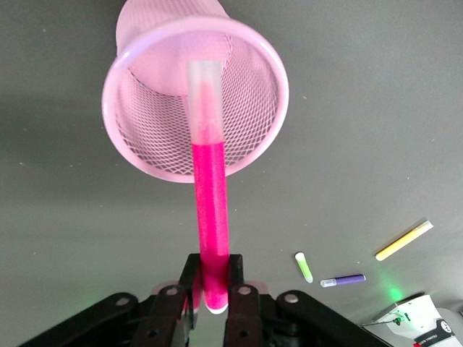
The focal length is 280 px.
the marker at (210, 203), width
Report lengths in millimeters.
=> Maybe 15 mm.
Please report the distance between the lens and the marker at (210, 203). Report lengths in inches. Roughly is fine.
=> Somewhere near 5 in.
